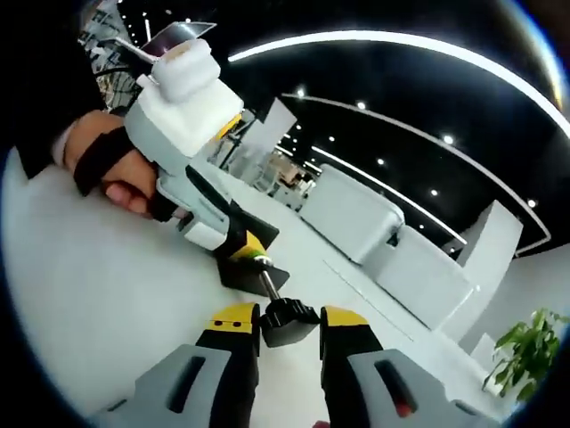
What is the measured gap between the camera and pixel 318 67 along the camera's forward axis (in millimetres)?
2637

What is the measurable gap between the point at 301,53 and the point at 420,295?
375.2 centimetres

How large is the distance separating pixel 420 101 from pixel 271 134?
3.570m

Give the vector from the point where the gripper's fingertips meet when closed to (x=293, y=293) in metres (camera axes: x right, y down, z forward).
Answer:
(-0.011, 0.038, 0.081)

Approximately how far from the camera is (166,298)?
0.089 m

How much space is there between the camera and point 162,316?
0.076m

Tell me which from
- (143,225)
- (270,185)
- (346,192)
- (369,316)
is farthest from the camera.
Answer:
(270,185)

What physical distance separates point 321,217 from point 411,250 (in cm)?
40.8

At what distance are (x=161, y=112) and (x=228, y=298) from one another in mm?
138

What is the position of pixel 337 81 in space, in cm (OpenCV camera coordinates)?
(80.9, -243.3, 275.4)

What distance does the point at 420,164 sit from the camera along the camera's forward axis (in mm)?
3150

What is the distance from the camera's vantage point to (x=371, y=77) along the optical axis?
214.3 centimetres

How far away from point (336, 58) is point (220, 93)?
330.6 cm

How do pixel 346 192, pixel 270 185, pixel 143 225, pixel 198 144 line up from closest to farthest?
1. pixel 198 144
2. pixel 143 225
3. pixel 346 192
4. pixel 270 185

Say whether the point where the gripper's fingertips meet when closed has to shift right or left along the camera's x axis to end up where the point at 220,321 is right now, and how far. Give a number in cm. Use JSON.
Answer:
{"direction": "left", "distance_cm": 4.8}

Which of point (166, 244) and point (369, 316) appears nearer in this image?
point (166, 244)

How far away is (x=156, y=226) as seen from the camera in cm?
13.9

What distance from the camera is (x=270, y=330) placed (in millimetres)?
92

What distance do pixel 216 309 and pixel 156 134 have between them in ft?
0.397

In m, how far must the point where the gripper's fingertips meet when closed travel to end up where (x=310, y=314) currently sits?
0.027

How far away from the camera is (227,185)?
0.491m

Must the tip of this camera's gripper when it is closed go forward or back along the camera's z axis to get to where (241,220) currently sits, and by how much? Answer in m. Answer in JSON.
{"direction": "forward", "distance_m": 0.042}

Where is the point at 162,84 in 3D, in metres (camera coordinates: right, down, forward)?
(-0.070, -0.070, 0.064)

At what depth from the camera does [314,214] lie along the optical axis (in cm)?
84.6

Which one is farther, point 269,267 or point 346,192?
point 346,192

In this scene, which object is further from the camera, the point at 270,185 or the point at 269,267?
the point at 270,185

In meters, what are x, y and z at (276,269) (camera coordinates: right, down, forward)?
(-0.013, 0.045, 0.148)
